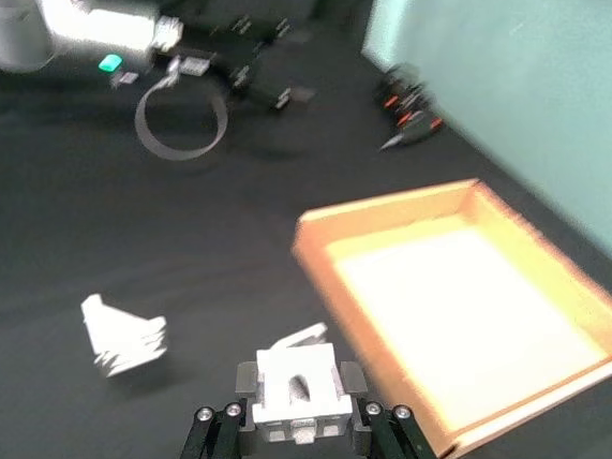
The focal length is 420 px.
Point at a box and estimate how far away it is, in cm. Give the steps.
Location: (475, 326)
Opposite edges: (401, 193), (537, 414)
Apparent size = √((537 − 401)² + (414 − 193)²) = 259 px
Real size ≈ 20.8 cm
Depth = focal length × real size / apparent size = 420 × 20.8 / 259 = 33.7 cm
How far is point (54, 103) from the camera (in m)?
0.49
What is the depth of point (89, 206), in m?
0.38
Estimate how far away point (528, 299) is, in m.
0.38
